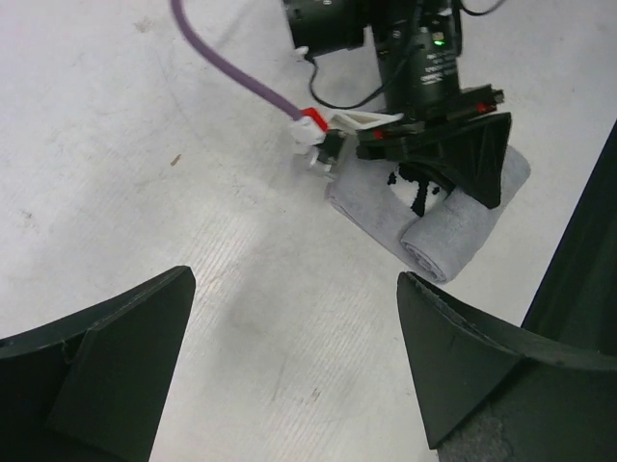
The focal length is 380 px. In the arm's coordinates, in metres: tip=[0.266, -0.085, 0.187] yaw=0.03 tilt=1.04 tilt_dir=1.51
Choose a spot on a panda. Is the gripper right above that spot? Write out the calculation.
Panda: at (410, 185)
Spot straight below the gripper: (270, 284)
Gap right in the image ≈ 0.127 m
Gap up in the image ≈ 0.094 m
Image right, in the arm's axes = (cos(yaw), sin(yaw)) = (cos(0.03), sin(0.03)) = (1.000, 0.030)
Image up, in the arm's axes = (-sin(yaw), cos(yaw)) = (-0.030, 1.000)
Move = gap right × image right + gap up × image up = 0.127 × (1.000, 0.030) + 0.094 × (-0.030, 1.000) = (0.124, 0.098) m
Target = tip + move = (0.266, -0.085) + (0.124, 0.098) = (0.390, 0.013) m
Length of the move = √(0.124² + 0.098²) = 0.158 m
Lined up (within 0.02 m)? 0.158 ≥ 0.02, so no
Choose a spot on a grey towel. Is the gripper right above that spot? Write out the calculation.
Grey towel: at (438, 244)
Spot straight below the gripper: (270, 284)
Gap right in the image ≈ 0.134 m
Gap up in the image ≈ 0.034 m
Image right, in the arm's axes = (cos(yaw), sin(yaw)) = (cos(0.03), sin(0.03)) = (1.000, 0.030)
Image up, in the arm's axes = (-sin(yaw), cos(yaw)) = (-0.030, 1.000)
Move = gap right × image right + gap up × image up = 0.134 × (1.000, 0.030) + 0.034 × (-0.030, 1.000) = (0.133, 0.038) m
Target = tip + move = (0.266, -0.085) + (0.133, 0.038) = (0.399, -0.047) m
Length of the move = √(0.133² + 0.038²) = 0.138 m
Lined up (within 0.02 m)? 0.138 ≥ 0.02, so no
